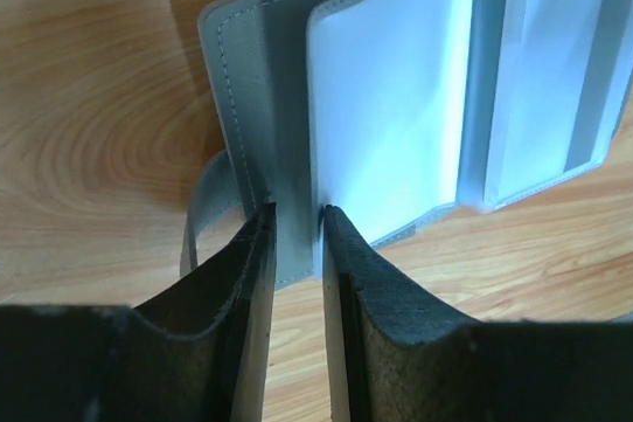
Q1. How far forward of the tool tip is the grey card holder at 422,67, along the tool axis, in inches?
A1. ~1.0 inches

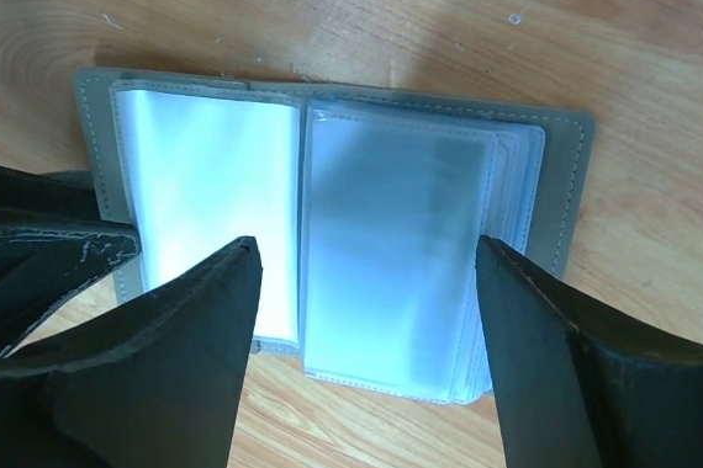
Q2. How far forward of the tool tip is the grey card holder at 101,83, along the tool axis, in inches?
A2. ~2.1 inches

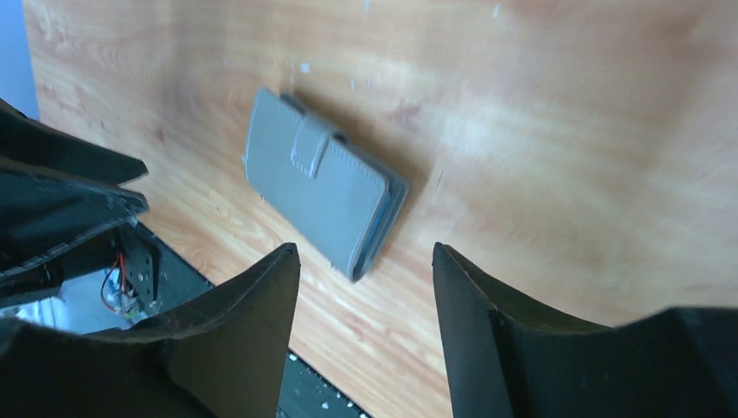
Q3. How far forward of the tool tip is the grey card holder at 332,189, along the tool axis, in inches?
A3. ~2.0 inches

